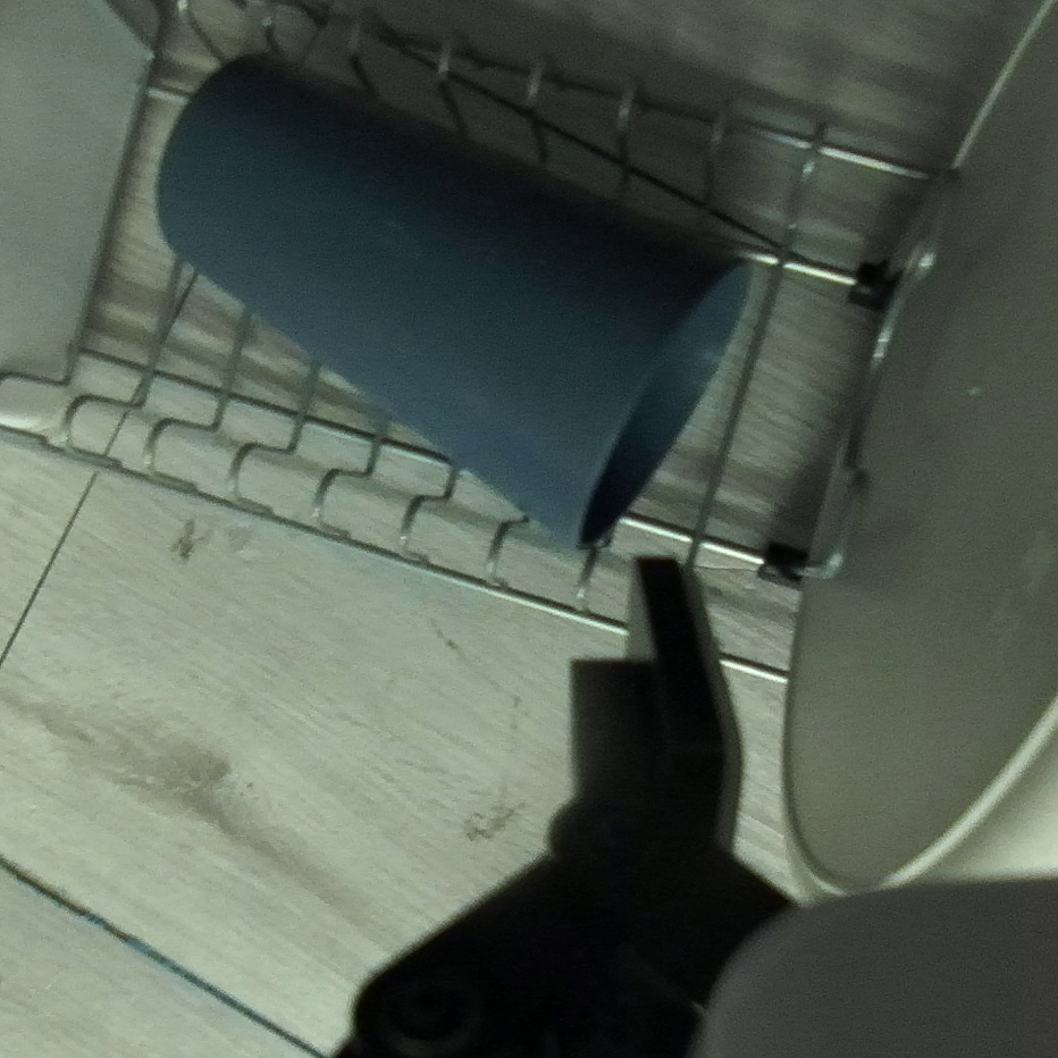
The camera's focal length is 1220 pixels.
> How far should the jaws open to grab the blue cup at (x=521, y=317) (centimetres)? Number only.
7.0
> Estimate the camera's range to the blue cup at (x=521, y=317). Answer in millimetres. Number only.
295
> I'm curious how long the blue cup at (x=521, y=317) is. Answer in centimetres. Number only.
16.2
